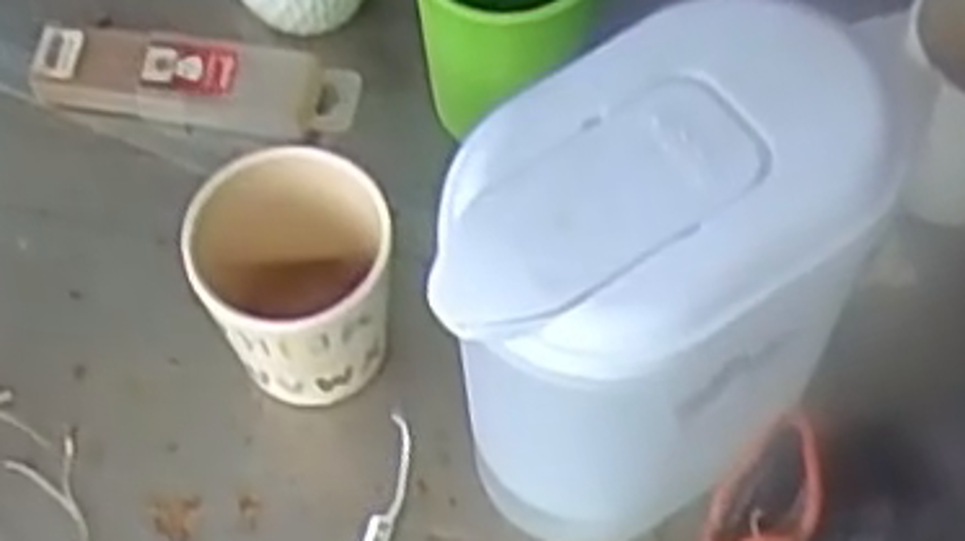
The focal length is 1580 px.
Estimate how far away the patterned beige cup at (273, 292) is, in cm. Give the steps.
Opposite edges: (288, 145), (290, 405)
Physical span ≈ 9.5 cm
Span in the image = √((290 − 288)² + (405 − 145)²) = 260 px
Depth = focal length × physical span / span in the image = 1580 × 9.5 / 260 = 57.7 cm
